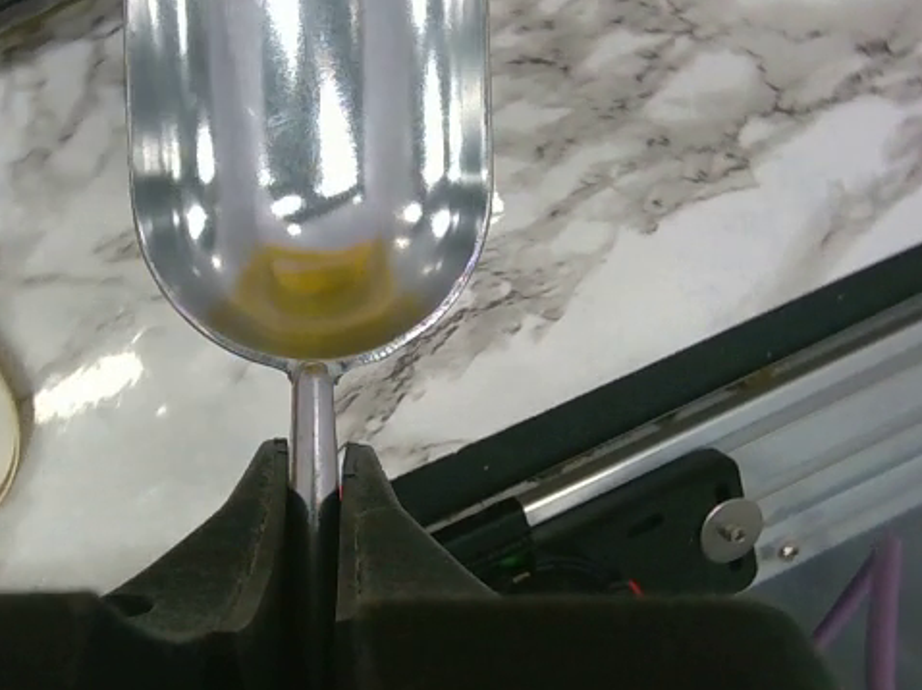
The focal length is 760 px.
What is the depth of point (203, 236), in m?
0.118
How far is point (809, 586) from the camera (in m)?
0.344
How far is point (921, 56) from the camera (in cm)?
27.4
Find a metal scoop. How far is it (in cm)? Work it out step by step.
Location: (309, 160)
Endpoints: (166, 295), (459, 288)
Size in pixels = √((459 − 166)² + (295 − 288)²) = 293 px
Physical size ≈ 4.6 cm
Distance from the camera = focal length × physical size ÷ size in pixels = 760 × 4.6 ÷ 293 = 11.9 cm
